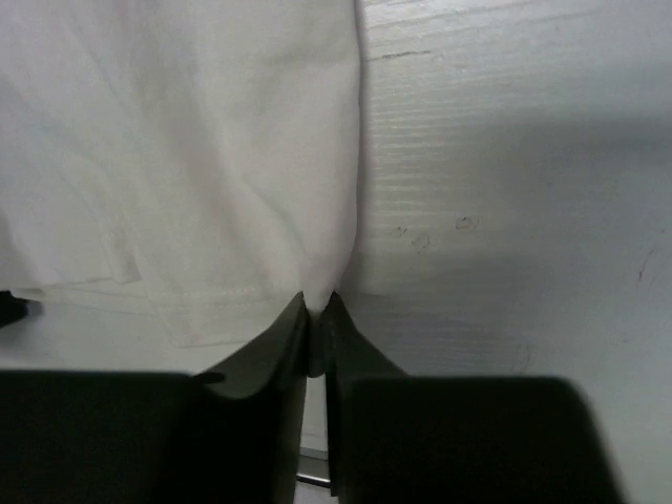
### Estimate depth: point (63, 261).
0.181 m

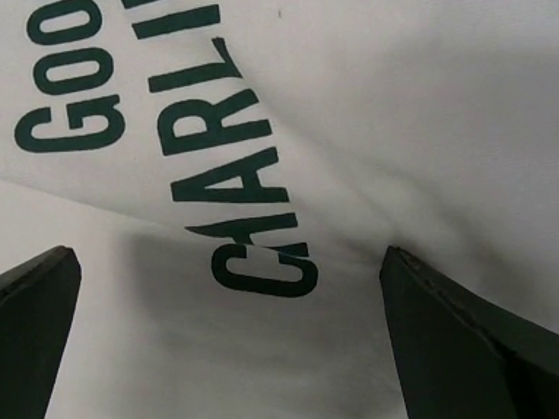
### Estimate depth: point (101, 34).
0.150 m

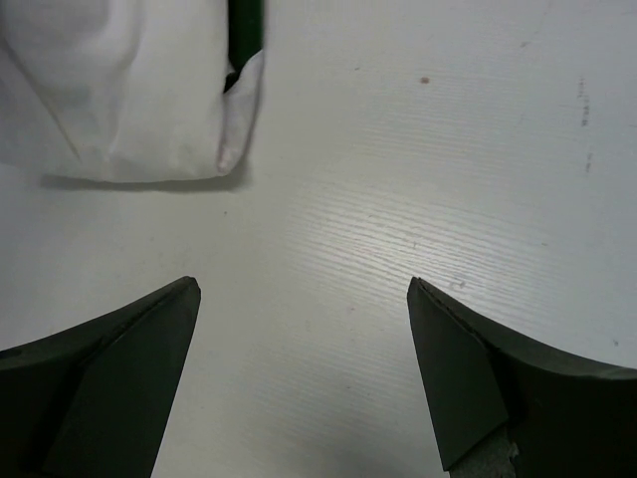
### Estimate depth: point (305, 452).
0.258 m

